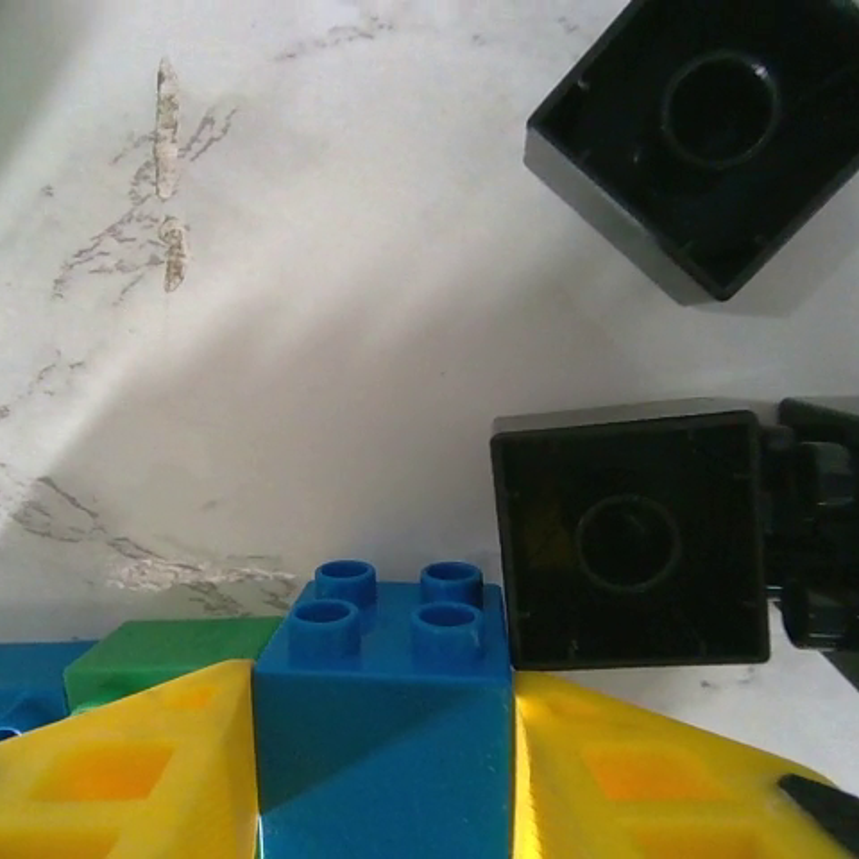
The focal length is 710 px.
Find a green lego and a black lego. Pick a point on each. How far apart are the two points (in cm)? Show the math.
Green lego: pixel (174, 654), depth: about 11.1 cm
Black lego: pixel (630, 537), depth: about 8.9 cm
Gap in the image plane: about 6.8 cm
Depth gap = 11.1 - 8.9 = 2.2 cm
Straight-line distance = sqrt(gap in the image plane^2 + depth gap^2) = sqrt(6.8^2 + 2.2^2) = 7.1 cm
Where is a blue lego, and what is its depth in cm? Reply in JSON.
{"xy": [383, 689], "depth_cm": 8.4}
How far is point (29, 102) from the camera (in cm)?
11.7
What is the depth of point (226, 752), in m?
0.076
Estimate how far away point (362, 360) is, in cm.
11.4
